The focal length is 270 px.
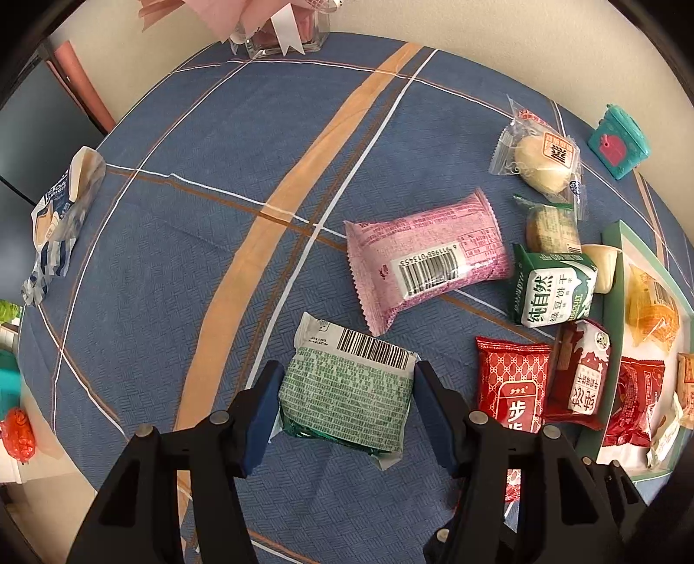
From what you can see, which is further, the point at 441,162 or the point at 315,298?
the point at 441,162

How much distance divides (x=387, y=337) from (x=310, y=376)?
0.059m

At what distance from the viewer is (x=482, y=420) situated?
71 mm

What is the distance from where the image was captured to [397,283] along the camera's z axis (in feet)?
0.419

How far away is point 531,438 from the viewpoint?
0.063m

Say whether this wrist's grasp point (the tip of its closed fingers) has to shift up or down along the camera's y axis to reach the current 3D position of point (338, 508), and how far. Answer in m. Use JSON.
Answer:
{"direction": "down", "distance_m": 0.094}

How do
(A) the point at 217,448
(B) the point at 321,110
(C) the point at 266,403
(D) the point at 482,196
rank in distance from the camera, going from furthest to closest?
(B) the point at 321,110
(D) the point at 482,196
(C) the point at 266,403
(A) the point at 217,448

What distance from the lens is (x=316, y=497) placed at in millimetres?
127

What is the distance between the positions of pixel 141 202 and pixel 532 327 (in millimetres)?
333

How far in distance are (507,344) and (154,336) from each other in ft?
0.775

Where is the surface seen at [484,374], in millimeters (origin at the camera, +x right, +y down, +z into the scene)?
(81, 45, 136)

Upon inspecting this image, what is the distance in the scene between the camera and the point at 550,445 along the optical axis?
0.053 metres

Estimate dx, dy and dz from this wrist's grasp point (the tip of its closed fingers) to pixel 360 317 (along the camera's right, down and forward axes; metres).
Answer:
(0.009, -0.023, 0.024)

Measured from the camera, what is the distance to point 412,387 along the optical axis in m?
0.109

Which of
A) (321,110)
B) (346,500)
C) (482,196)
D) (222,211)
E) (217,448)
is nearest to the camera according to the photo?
(217,448)

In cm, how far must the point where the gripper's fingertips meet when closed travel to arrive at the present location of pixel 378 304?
3.6

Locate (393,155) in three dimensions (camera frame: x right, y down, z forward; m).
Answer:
(0.037, -0.111, 0.185)

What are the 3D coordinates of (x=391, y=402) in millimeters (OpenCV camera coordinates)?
(19, 43, 103)

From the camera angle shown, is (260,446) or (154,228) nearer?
(260,446)

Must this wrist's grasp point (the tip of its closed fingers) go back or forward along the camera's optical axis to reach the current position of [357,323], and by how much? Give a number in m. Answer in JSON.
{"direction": "forward", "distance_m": 0.023}

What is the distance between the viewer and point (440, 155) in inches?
7.24

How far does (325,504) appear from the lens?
12.6cm

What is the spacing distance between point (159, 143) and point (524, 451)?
377mm

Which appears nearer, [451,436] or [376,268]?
[451,436]

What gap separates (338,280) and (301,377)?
70 mm

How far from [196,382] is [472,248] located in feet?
0.601

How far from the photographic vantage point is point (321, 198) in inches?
6.90
